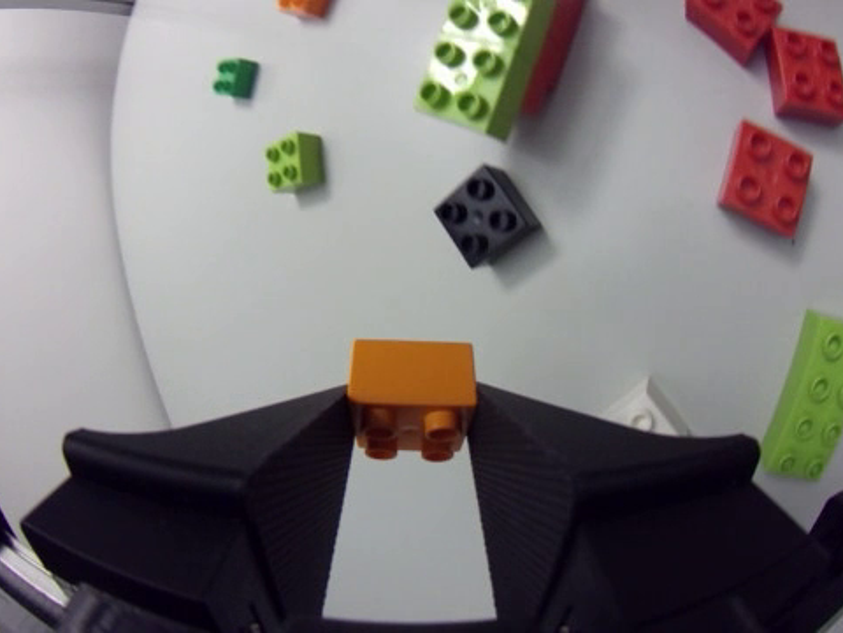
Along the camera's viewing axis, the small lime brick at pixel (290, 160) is 222 mm out.
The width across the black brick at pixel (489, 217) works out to 34 mm.
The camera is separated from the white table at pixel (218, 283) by 331 mm.
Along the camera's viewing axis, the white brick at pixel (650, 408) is 125 mm out.
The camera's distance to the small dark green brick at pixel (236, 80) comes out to 256 mm.
